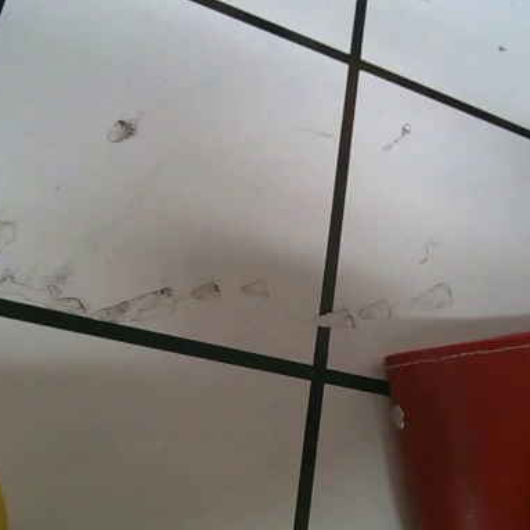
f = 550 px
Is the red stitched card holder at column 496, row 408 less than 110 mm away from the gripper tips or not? Yes.
